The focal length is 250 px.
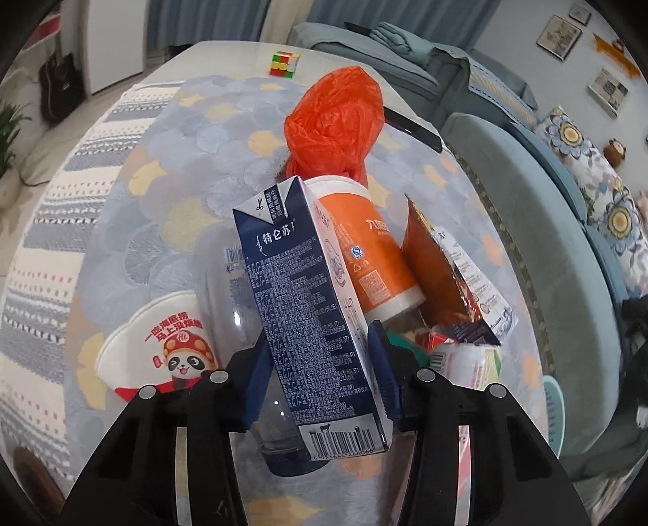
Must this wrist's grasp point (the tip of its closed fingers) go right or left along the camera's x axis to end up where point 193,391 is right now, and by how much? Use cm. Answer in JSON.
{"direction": "left", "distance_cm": 4.2}

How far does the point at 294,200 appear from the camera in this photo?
4.33 inches

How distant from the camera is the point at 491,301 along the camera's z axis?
0.608 feet

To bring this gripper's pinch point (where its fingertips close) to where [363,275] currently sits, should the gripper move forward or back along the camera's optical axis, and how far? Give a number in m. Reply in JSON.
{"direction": "forward", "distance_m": 0.033}

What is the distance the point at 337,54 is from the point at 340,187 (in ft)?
3.314

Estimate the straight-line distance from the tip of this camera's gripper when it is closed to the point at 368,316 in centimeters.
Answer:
4.1

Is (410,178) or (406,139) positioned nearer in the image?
(410,178)

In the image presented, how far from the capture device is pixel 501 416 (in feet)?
0.165

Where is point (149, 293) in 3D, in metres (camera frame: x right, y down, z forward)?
(-0.134, 0.020, 0.156)

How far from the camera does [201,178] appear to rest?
222mm

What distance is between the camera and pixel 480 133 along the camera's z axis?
2.620 ft

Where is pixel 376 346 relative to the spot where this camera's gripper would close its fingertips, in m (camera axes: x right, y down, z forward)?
(0.022, -0.002, -0.033)

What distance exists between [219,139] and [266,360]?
0.275 m

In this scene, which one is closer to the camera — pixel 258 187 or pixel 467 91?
pixel 258 187

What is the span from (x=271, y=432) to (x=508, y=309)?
8.66 inches

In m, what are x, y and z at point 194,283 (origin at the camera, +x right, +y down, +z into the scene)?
(-0.099, 0.012, 0.173)

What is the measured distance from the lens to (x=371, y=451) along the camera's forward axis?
79 millimetres

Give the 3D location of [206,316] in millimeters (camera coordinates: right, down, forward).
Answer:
(-84, 35, 163)

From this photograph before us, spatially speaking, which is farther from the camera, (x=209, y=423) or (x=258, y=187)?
(x=258, y=187)

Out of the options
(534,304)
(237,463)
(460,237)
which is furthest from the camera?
(534,304)

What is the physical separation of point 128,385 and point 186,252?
116 millimetres

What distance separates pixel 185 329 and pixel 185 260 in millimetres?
71

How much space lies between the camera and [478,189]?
2.854ft

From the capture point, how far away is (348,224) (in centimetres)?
17.6

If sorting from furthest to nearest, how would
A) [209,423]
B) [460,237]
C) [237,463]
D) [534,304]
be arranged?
[534,304]
[460,237]
[237,463]
[209,423]

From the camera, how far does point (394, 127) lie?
406 millimetres

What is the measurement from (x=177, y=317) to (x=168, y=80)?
0.521m
